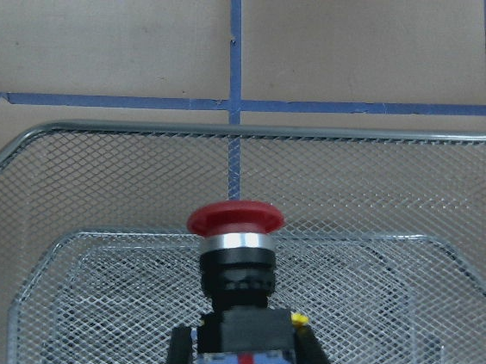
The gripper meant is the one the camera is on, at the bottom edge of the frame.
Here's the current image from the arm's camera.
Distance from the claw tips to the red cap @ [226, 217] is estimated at 5.5 centimeters.
